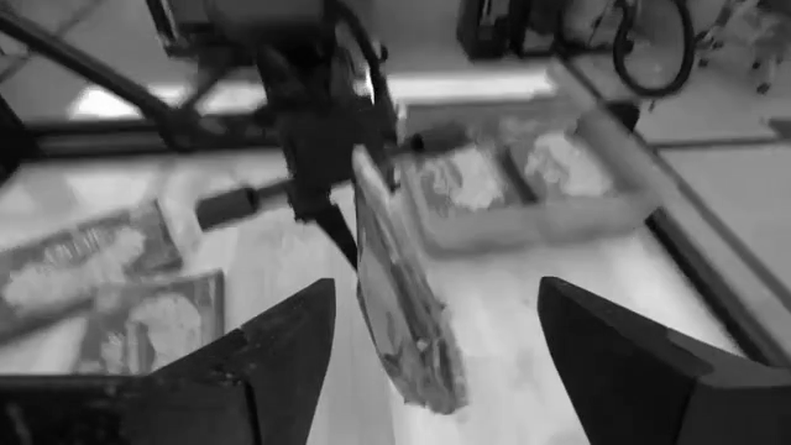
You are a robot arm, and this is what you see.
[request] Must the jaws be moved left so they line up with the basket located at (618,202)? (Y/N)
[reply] N
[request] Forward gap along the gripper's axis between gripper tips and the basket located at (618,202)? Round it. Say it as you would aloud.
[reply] twenty-seven centimetres
